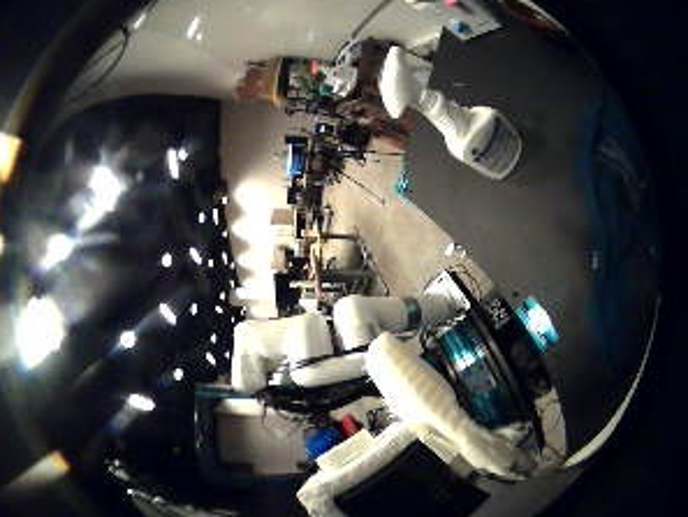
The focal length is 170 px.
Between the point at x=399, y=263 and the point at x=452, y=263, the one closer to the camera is the point at x=452, y=263.
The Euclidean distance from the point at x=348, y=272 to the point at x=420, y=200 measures 1.67m.
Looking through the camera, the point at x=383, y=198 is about 2.15m away.
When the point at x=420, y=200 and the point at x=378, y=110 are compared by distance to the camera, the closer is the point at x=420, y=200.
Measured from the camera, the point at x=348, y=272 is 2.10m away.
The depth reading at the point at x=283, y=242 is 6.05m.
